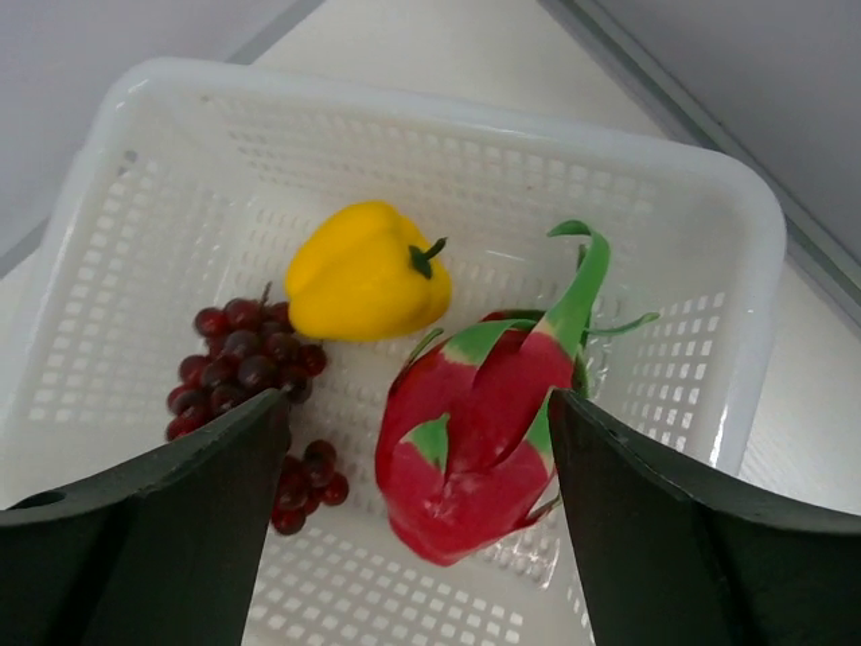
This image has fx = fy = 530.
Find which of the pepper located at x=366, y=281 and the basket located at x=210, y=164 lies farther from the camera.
basket
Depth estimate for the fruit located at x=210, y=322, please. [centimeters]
30.3
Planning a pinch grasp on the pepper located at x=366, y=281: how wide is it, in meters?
0.087
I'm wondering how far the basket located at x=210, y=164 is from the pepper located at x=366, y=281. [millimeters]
151
